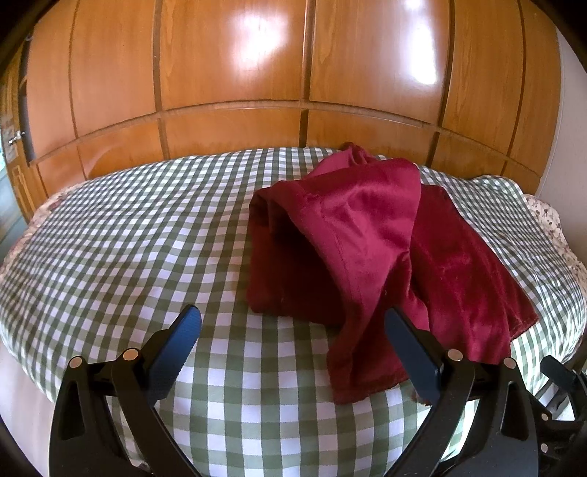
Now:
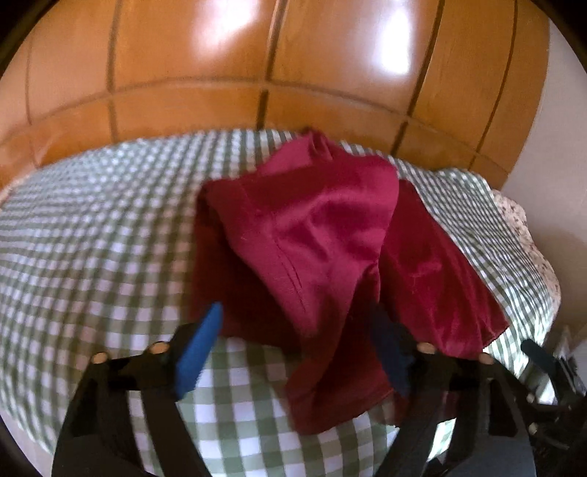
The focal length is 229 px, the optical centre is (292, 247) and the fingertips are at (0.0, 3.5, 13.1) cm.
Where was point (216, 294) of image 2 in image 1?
[270, 279]
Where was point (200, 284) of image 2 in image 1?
[255, 272]
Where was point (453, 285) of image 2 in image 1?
[481, 277]
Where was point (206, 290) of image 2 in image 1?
[260, 277]
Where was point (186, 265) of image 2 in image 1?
[242, 259]
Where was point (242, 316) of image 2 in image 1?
[292, 296]
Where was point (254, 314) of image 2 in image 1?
[302, 296]
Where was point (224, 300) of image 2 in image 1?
[277, 284]
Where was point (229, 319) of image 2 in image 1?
[282, 300]
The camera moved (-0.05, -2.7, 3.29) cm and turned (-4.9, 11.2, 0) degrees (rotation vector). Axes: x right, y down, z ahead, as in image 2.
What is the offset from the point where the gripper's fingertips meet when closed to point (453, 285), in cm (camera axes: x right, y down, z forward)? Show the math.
Match in image 1: (481, 277)
Lens distortion: too large to triangulate
Depth ≈ 19.0 cm
Right of the camera ≈ 16.5 cm
Down from the camera ≈ 3.9 cm
Offset = (right, down, depth) - fingertips = (16.5, 3.9, 19.0) - (0.0, 3.5, 13.1) = (16.5, 0.4, 5.9) cm
Between the fingers? no
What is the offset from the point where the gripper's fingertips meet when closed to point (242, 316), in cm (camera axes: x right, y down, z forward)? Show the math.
Match in image 1: (292, 296)
Lens distortion: too large to triangulate
Depth ≈ 17.5 cm
Right of the camera ≈ -4.0 cm
Down from the camera ≈ 5.5 cm
Offset = (right, down, depth) - fingertips = (-4.0, 5.5, 17.5) - (0.0, 3.5, 13.1) = (-4.0, 2.0, 4.4) cm
Between the fingers? no
